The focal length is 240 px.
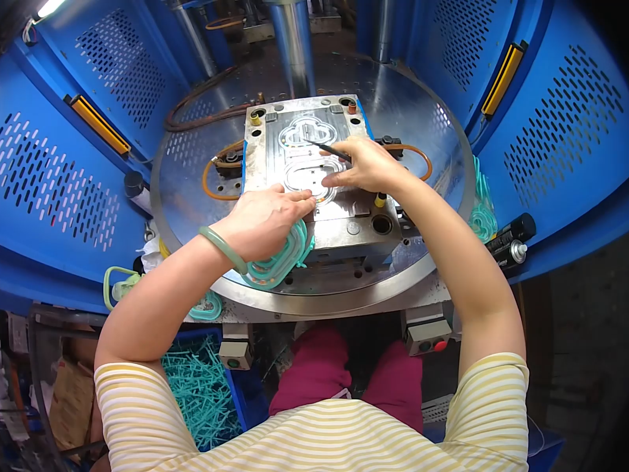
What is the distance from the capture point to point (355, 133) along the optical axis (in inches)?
17.21

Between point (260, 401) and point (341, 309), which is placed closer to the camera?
point (341, 309)

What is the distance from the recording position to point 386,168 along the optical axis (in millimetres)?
296

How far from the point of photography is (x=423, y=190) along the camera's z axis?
0.277 metres

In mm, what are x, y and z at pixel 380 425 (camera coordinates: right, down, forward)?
(89, 233, 224)

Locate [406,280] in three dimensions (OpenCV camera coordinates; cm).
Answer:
(20.8, 9.7, 50.8)

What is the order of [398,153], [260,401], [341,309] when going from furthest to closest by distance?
[260,401]
[398,153]
[341,309]

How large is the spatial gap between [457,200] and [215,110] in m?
0.851

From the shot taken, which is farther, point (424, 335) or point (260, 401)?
point (260, 401)

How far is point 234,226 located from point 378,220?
223 mm

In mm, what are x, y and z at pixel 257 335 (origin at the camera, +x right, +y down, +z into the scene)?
(-279, 499, 1115)

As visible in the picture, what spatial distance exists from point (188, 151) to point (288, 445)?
0.810m

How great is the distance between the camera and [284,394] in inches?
20.60

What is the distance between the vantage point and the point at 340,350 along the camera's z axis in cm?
62.1

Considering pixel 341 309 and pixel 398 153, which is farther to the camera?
pixel 398 153

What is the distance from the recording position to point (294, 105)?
0.472m

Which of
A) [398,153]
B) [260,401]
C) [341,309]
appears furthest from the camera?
[260,401]

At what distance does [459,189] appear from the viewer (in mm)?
578

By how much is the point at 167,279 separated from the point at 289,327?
0.959m

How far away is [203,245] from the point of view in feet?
0.750

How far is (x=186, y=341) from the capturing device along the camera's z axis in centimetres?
87.0

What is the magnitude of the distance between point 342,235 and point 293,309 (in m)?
0.258

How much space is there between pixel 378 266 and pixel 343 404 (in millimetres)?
309
